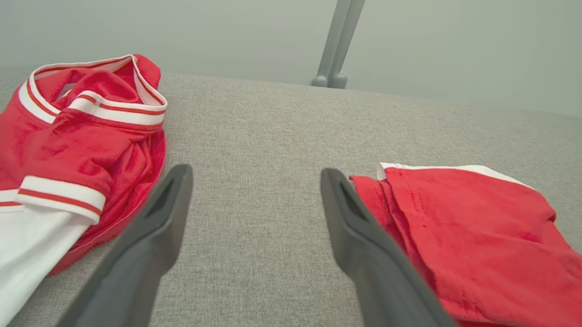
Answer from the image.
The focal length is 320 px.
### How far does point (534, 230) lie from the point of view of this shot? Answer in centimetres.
24.0

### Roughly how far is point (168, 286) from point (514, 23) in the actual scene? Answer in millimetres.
930

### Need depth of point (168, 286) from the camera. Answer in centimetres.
19.5

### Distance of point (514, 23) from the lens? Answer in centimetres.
78.8

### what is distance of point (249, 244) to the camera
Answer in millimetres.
230

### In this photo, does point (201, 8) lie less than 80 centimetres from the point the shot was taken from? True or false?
true

